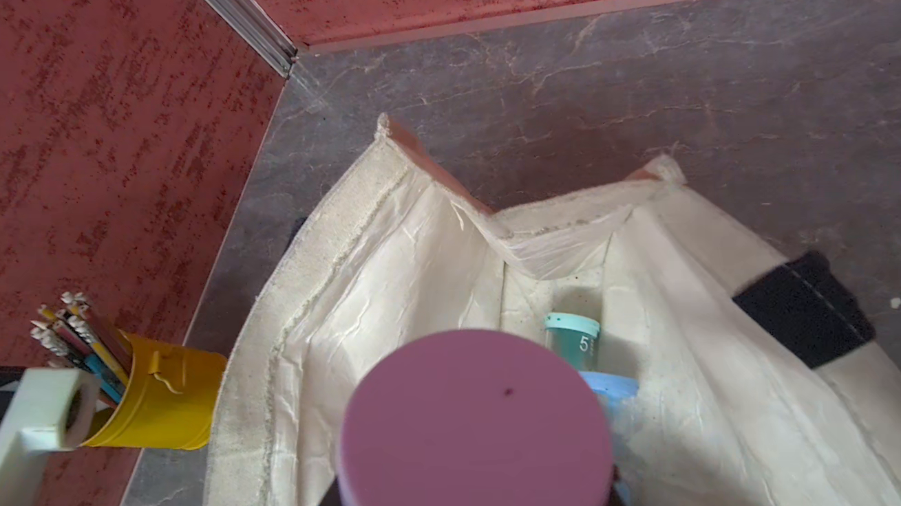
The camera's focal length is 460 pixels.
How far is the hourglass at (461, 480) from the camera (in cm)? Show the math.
Actual size: about 4.1 cm
Edge pixels: (337, 480), (613, 480)
Size in the image = 613 - 337 = 276 px
Depth = focal length * actual size / size in the image = 460 * 4.1 / 276 = 6.8 cm
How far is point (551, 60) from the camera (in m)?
0.509
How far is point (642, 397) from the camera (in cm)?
31.8
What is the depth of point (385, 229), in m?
0.246
